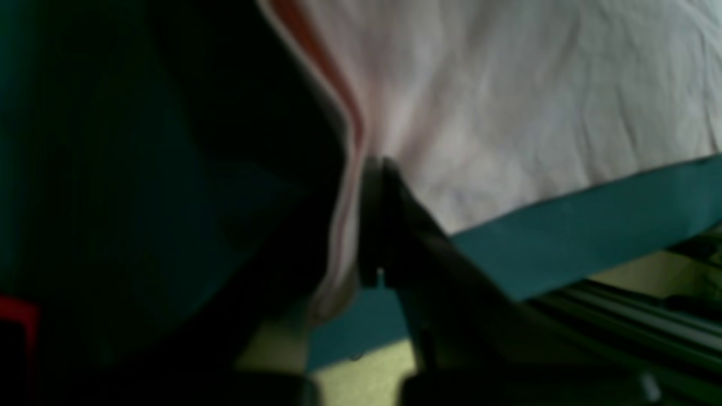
Q: what is the distance from camera to the spot at pixel x=546, y=261 minus the distance to the spot at pixel x=31, y=193
A: Just about 3.8 inches.
Q: what is the distance from camera to the spot at pixel x=535, y=269 minus the distance to the spot at pixel x=89, y=65
A: Just about 3.6 inches.
Q: what is the distance from camera to the spot at pixel x=702, y=352 minus the distance to the spot at pixel x=20, y=322
A: Just about 5.8 inches.
Q: Could you estimate how far the spot at pixel x=31, y=168 is from the camera?
A: It's 3.2 inches away.
Q: Could you tell me how far apart the spot at pixel x=89, y=65 and the spot at pixel x=31, y=193 really are?
A: Roughly 1.5 inches.
